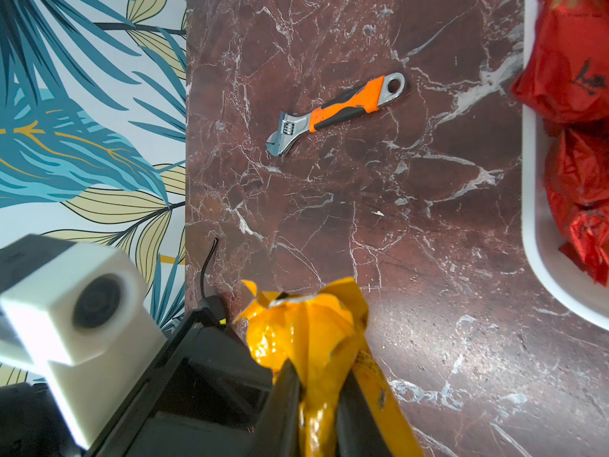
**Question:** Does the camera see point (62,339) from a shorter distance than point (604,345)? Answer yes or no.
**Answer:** yes

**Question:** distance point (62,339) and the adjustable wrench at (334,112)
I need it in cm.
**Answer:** 28cm

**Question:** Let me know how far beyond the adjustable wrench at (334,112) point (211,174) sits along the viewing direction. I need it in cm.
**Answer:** 22cm

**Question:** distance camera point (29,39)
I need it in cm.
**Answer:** 44cm

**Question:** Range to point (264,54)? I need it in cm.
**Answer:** 38cm

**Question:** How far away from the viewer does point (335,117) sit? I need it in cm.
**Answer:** 29cm

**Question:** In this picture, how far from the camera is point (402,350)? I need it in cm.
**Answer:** 27cm

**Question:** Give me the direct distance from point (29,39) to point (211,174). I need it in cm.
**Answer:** 35cm

